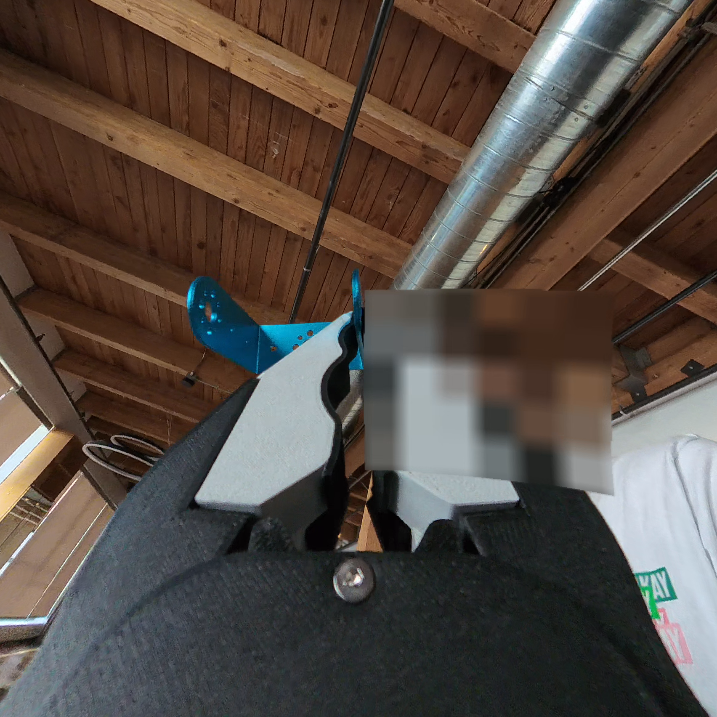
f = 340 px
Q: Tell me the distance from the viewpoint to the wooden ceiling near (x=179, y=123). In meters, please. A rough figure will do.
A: 2.15 meters
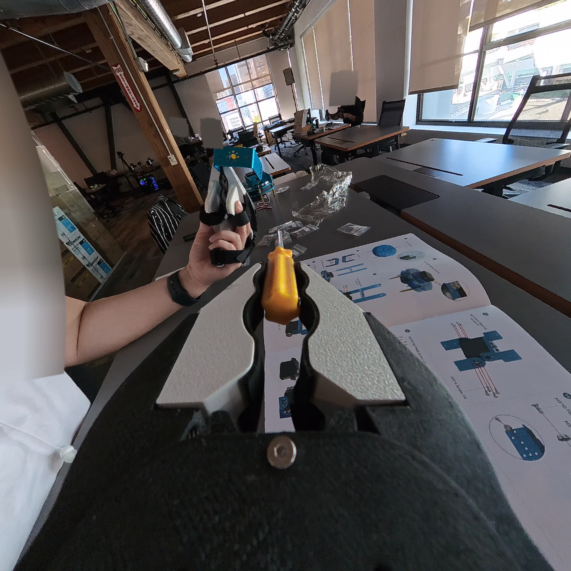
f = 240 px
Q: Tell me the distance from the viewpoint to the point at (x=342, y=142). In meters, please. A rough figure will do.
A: 2.88 meters
